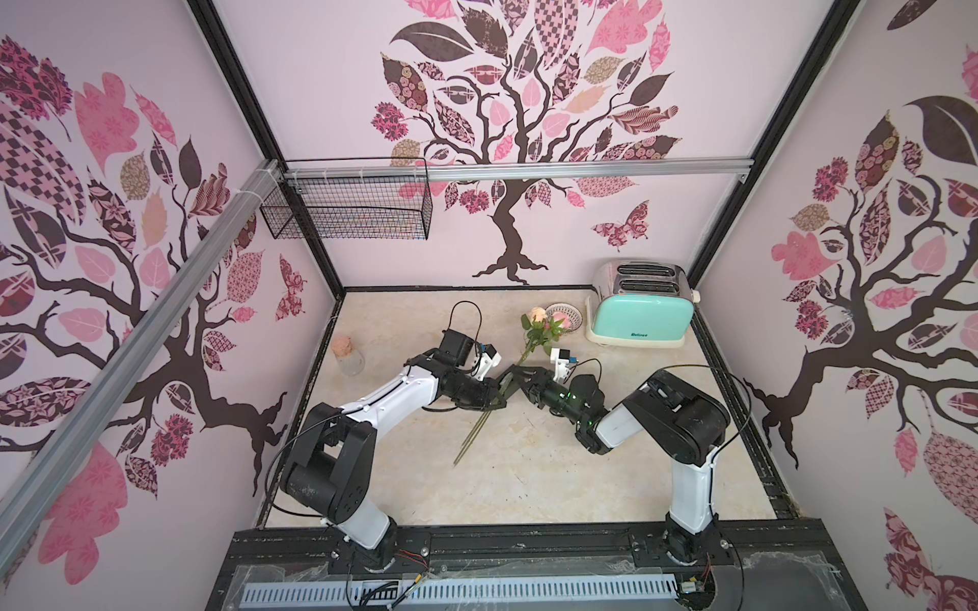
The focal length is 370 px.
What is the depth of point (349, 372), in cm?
102.7
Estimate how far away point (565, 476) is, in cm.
85.7
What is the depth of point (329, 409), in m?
0.481
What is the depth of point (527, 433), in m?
0.917
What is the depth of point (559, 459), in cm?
87.7
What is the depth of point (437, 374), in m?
0.635
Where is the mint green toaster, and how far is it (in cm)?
(632, 310), 100.6 cm
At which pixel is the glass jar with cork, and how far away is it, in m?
(351, 362), 0.988 m
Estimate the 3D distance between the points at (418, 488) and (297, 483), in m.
0.420
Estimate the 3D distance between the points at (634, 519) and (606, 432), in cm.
24.0
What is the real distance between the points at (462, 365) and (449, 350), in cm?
4.6
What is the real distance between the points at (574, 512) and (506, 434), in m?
0.228
